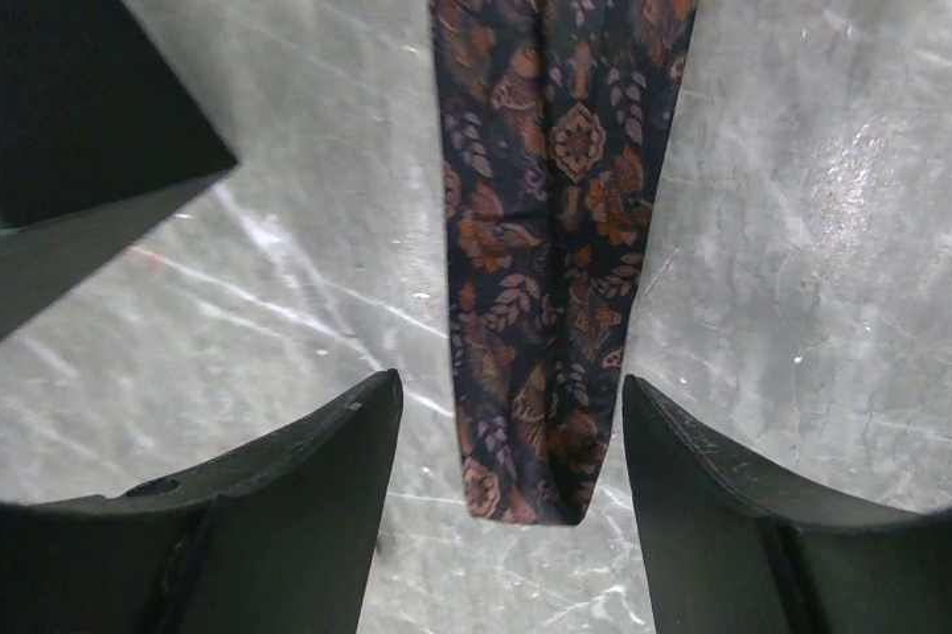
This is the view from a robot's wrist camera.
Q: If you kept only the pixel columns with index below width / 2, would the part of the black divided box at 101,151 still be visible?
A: yes
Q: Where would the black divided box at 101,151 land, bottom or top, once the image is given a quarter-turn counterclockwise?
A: bottom
